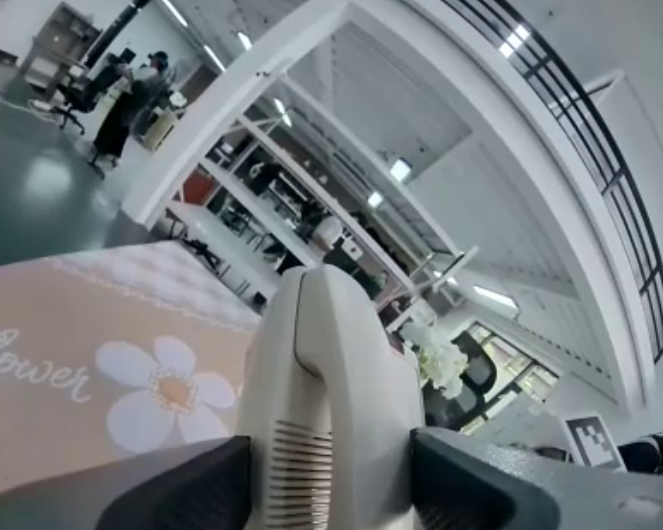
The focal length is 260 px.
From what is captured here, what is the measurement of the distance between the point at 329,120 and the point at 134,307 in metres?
1.80

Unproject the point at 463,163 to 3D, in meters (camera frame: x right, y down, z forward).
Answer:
(1.383, -1.108, 2.554)

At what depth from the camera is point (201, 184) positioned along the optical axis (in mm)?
2138

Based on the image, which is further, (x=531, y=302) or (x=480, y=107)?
(x=531, y=302)

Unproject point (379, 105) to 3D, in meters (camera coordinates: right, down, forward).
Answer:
(0.579, -1.993, 3.017)

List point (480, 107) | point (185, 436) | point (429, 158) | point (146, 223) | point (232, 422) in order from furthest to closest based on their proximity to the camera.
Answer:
point (429, 158), point (146, 223), point (480, 107), point (232, 422), point (185, 436)

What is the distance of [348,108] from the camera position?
12.190 ft

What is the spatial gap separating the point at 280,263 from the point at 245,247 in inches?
17.19

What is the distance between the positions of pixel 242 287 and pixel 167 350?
2559mm

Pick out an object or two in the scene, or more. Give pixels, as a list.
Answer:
- handset (314, 465)

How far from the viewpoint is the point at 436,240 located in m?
1.96

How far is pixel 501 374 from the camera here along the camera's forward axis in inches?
159.82

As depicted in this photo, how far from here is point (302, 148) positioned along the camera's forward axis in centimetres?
603.8

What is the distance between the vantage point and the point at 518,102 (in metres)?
1.47

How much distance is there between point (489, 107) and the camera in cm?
154.3

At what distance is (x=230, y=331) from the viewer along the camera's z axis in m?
0.44

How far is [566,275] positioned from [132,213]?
13.300 ft

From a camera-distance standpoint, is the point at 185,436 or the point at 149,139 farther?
the point at 149,139
